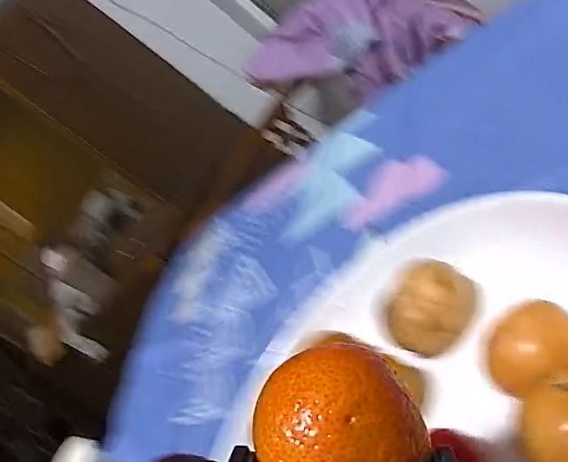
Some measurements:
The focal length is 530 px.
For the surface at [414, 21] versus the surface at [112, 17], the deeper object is the surface at [112, 17].
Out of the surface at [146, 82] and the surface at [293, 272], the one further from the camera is the surface at [146, 82].
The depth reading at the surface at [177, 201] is 1.23 metres.
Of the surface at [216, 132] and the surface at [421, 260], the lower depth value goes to the surface at [421, 260].
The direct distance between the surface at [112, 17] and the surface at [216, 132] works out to 0.44 metres.
